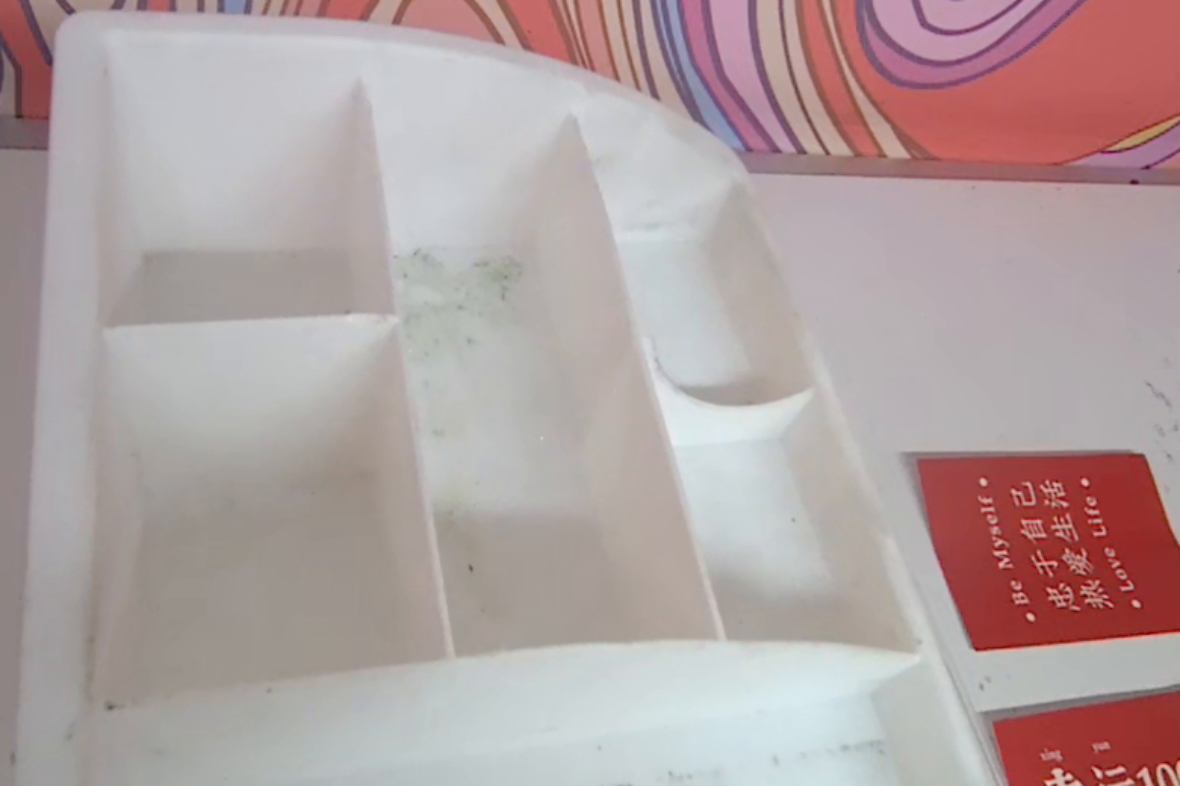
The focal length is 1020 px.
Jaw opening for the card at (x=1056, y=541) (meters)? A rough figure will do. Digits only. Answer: 0.10
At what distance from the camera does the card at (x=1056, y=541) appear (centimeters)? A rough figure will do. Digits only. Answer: 52
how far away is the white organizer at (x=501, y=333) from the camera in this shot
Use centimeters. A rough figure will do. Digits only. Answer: 25
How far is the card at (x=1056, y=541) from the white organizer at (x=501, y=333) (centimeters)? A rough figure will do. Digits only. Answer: 40
